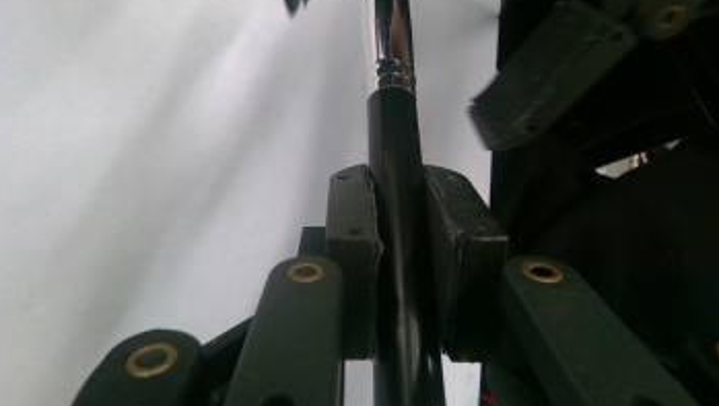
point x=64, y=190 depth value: 11.9 centimetres.
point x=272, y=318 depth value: 6.1 centimetres.
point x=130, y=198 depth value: 12.9 centimetres.
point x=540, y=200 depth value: 27.5 centimetres.
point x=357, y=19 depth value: 22.5 centimetres.
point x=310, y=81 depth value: 19.0 centimetres.
